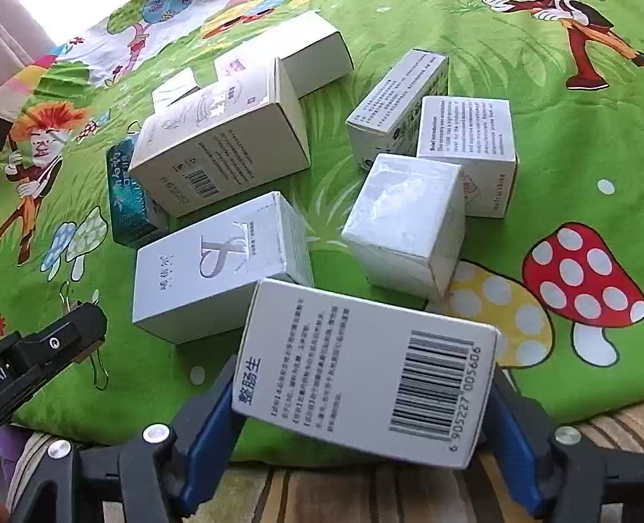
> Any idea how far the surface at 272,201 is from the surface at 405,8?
approx. 25.8 cm
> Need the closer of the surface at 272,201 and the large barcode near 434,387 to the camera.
the large barcode near 434,387
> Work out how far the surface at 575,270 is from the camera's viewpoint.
approx. 13.5 cm
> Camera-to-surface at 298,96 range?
approx. 23.8 cm
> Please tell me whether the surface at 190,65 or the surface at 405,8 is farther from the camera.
the surface at 190,65
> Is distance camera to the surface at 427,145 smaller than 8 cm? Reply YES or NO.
NO
